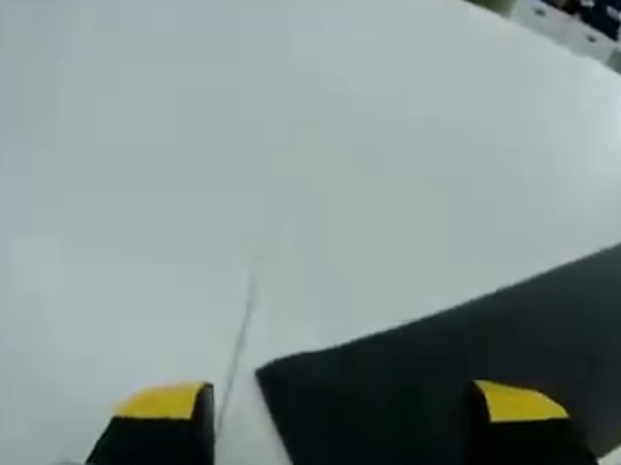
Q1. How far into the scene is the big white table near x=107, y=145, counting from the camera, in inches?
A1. That's 8.3 in.

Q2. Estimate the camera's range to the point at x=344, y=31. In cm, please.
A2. Roughly 40.8 cm.

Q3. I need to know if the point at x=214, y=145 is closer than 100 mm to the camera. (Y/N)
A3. N

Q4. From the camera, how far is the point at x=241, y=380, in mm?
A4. Roughly 136 mm from the viewpoint.

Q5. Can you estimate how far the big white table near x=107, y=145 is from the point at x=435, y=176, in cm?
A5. approx 21.2 cm

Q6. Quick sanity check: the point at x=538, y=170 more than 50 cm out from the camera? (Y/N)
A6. N

